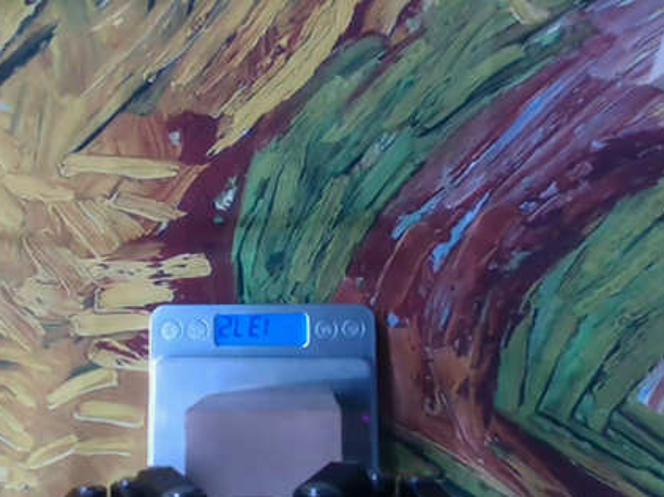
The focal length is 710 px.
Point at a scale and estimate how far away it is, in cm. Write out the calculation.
Pixel: (290, 354)
Opposite edges: (150, 392), (376, 392)
Apparent size = 376 - 150 = 226 px
True size ~ 10.1 cm
Depth = focal length * true size / apparent size = 710 * 10.1 / 226 = 31.7 cm
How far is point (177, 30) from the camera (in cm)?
34.8
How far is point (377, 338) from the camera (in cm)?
33.0
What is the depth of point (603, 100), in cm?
33.1
